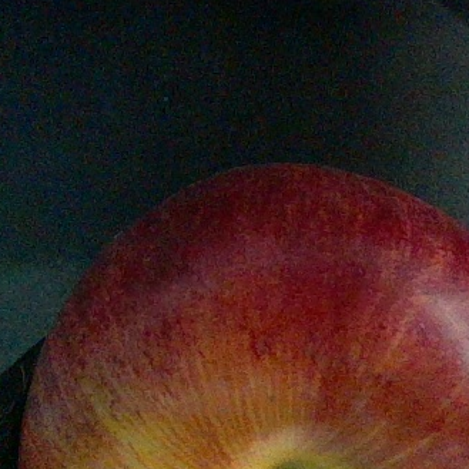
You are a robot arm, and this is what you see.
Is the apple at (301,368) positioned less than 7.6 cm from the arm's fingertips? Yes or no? yes
